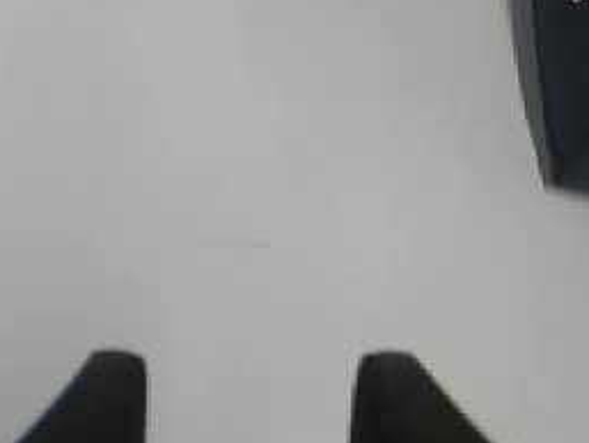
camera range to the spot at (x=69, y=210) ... 43.4 cm
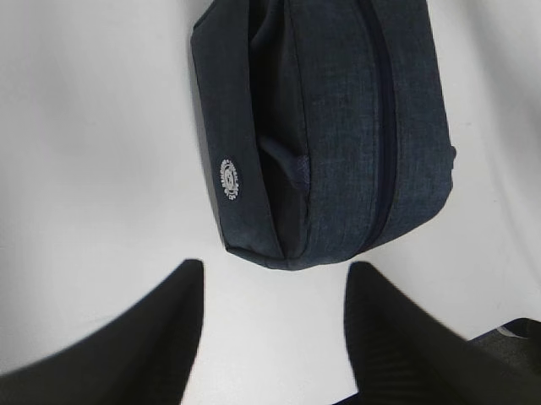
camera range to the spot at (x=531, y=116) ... 54.2 cm
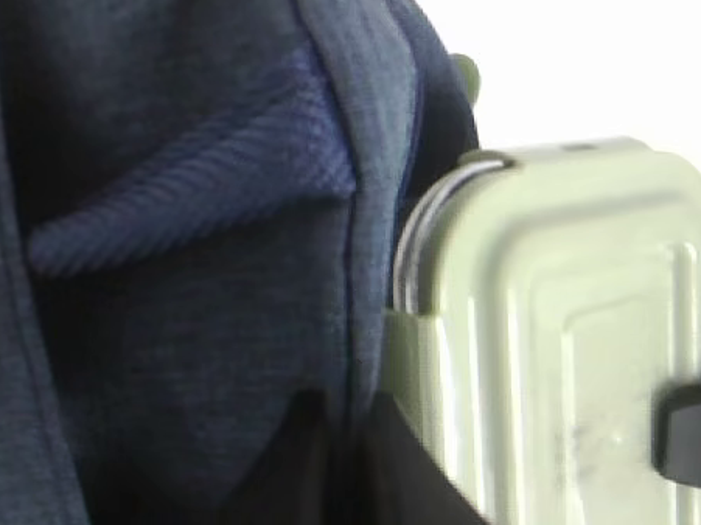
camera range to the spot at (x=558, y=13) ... 50.4 cm
